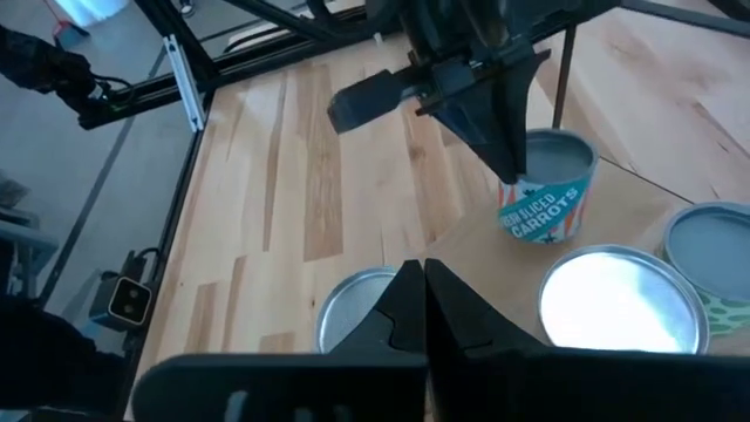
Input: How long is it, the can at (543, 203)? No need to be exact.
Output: about 8 cm
